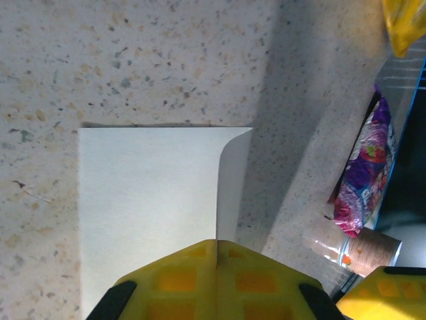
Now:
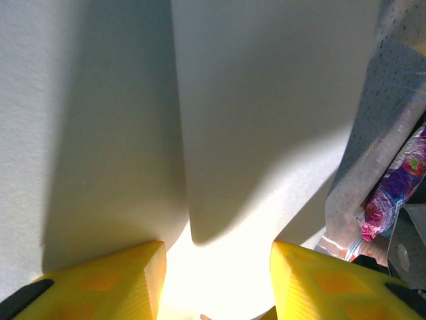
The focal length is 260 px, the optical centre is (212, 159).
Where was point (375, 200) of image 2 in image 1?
[340, 194]
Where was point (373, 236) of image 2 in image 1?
[357, 231]
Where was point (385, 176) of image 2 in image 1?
[346, 168]
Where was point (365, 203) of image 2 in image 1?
[333, 199]
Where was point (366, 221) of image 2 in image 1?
[335, 218]
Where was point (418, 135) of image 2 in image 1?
[369, 121]
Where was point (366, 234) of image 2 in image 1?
[348, 230]
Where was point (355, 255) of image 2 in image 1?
[347, 255]
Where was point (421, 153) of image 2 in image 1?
[376, 139]
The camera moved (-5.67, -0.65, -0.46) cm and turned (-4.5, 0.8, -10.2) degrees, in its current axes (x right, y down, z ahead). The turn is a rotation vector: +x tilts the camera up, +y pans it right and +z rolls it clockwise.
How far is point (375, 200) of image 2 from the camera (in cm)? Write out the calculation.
Same point in image 1: (340, 194)
Lens distortion: small
With the camera's turn undone = (340, 194) rotated by (4.5, -0.8, 10.2) degrees = (328, 195)
Parallax in x = 328 - 375 = -47 px
Pixels from centre = 328 - 212 = 116 px
Depth = (focal length * move right - pixels from centre * move ahead) / parallax = (260 * (-5.67) - 116 * (-0.46)) / (-47) = (-1474.2 - (-53.36)) / (-47) = -1420.84 / (-47) = 30.2 cm
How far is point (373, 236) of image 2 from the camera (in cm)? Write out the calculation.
Same point in image 1: (357, 231)
Lens distortion: small
With the camera's turn undone = (357, 231) rotated by (4.5, -0.8, 10.2) degrees = (336, 232)
Parallax in x = 336 - 373 = -37 px
Pixels from centre = 336 - 212 = 124 px
Depth = (focal length * move right - pixels from centre * move ahead) / parallax = (260 * (-5.67) - 124 * (-0.46)) / (-37) = (-1474.2 - (-57.04)) / (-37) = -1417.16 / (-37) = 38.3 cm
